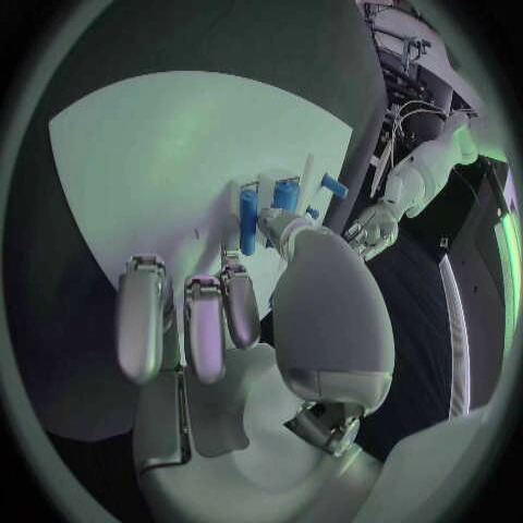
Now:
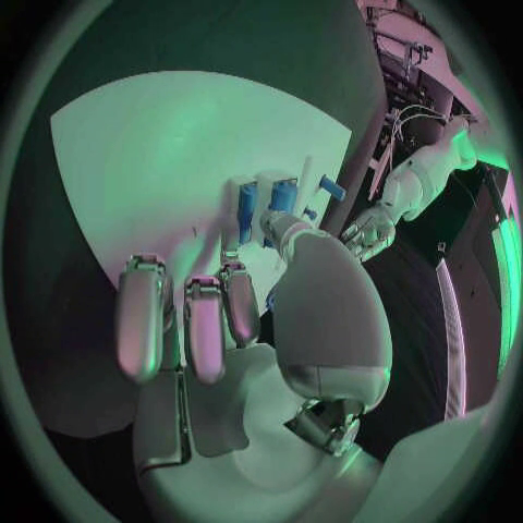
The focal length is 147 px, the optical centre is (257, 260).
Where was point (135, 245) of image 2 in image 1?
[136, 248]
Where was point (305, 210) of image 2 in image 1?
[307, 210]
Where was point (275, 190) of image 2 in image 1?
[277, 189]
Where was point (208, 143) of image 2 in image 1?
[209, 143]
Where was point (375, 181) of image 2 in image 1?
[376, 178]
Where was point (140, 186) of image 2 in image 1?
[140, 189]
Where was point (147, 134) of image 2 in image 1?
[147, 136]
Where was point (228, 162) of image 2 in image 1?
[229, 163]
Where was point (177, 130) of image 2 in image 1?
[177, 131]
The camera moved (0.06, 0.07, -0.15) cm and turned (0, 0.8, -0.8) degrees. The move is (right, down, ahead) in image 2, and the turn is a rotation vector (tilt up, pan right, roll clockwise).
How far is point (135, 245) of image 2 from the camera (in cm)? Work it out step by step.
Same point in image 1: (136, 248)
Lens distortion: too large to triangulate
Estimated depth ≈ 8.2 cm
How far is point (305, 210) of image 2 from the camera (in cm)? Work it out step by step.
Same point in image 1: (307, 210)
Lens distortion: too large to triangulate
Estimated depth ≈ 22.8 cm
